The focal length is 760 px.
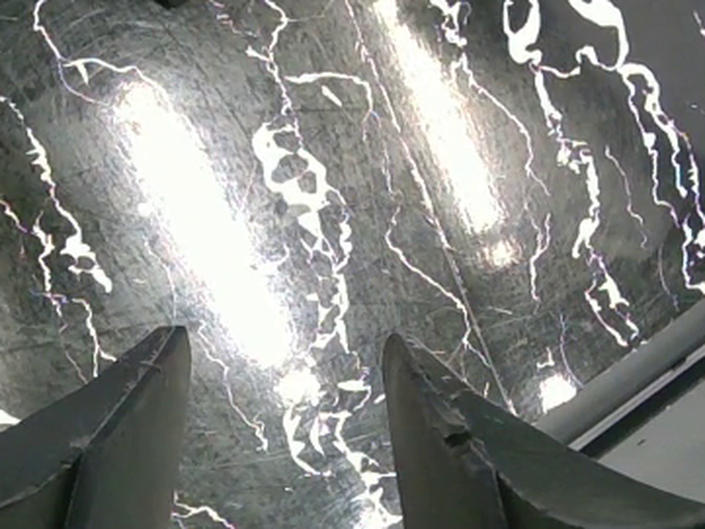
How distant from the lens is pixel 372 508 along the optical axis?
37.2cm

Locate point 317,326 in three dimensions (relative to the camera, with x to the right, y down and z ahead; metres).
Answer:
(-0.016, 0.028, 0.341)

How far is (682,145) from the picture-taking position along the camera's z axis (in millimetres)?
409

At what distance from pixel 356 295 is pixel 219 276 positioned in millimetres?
65

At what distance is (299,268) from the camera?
33.2 centimetres

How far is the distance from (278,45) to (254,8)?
0.017 m

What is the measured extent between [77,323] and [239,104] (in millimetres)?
109

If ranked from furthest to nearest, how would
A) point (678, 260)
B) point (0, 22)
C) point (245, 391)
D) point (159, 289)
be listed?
1. point (678, 260)
2. point (245, 391)
3. point (159, 289)
4. point (0, 22)

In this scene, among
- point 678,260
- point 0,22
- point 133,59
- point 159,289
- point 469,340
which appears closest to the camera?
point 0,22

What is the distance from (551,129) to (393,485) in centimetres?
18.8

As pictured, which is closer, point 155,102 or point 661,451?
point 155,102

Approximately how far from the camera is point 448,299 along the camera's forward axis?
1.205 feet

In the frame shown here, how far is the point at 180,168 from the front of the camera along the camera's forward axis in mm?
302

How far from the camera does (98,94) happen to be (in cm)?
28.3

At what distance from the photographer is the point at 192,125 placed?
30.0 cm

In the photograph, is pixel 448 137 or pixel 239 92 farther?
pixel 448 137

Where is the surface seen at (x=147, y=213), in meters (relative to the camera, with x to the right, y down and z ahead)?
(-0.082, -0.020, 0.299)

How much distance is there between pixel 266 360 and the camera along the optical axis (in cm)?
33.3

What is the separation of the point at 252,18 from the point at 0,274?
0.462 feet

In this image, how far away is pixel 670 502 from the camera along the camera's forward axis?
0.239ft

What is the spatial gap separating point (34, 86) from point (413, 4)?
0.531ft

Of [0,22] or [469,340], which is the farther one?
[469,340]

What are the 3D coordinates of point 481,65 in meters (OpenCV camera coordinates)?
(0.058, -0.091, 0.349)
